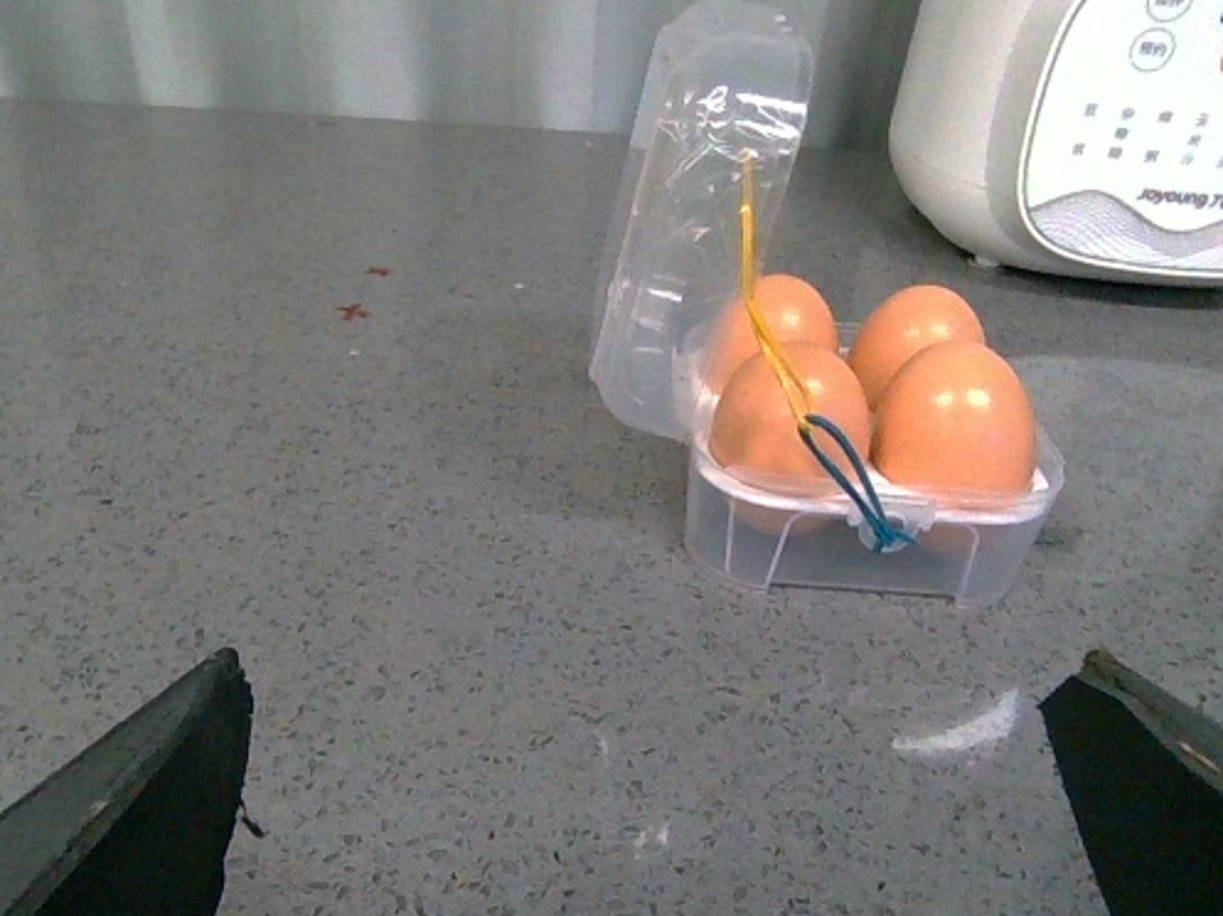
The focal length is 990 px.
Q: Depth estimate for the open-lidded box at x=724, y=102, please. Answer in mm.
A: The depth is 238 mm.
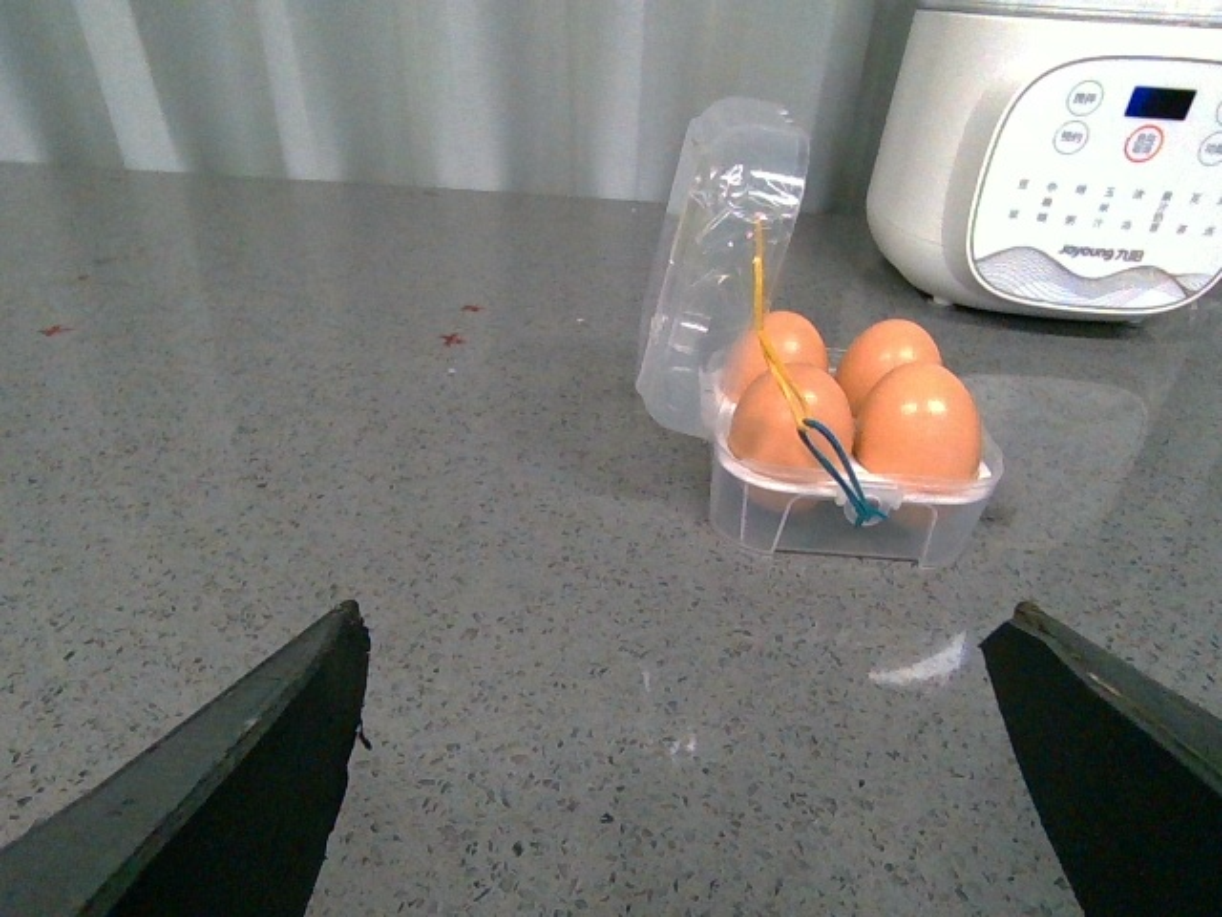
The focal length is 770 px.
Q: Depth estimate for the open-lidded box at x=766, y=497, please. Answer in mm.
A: The depth is 255 mm.
